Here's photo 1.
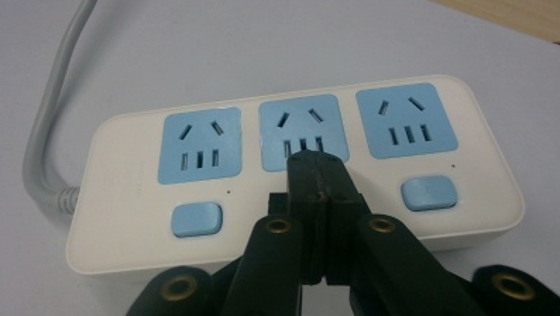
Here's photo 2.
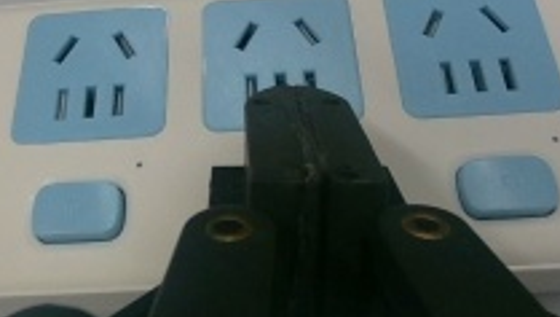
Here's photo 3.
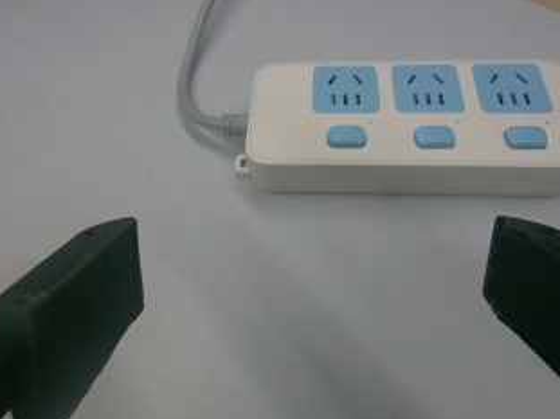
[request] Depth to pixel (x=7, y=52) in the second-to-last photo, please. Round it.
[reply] 13 cm
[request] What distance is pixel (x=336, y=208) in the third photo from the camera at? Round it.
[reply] 21 cm
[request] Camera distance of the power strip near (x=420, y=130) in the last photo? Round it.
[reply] 19 cm
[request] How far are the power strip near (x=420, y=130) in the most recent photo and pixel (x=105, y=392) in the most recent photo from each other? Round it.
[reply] 19 cm
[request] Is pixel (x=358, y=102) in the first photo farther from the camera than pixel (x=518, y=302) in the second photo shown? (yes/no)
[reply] yes
